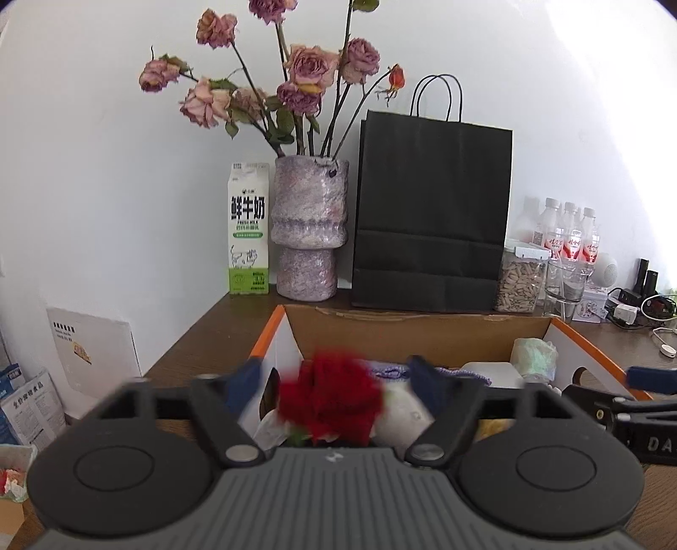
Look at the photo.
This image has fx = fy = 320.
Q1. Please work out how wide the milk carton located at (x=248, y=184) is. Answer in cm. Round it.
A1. 7 cm

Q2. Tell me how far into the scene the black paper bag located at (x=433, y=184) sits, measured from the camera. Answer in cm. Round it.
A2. 48 cm

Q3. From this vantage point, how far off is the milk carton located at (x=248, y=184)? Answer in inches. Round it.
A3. 20 in

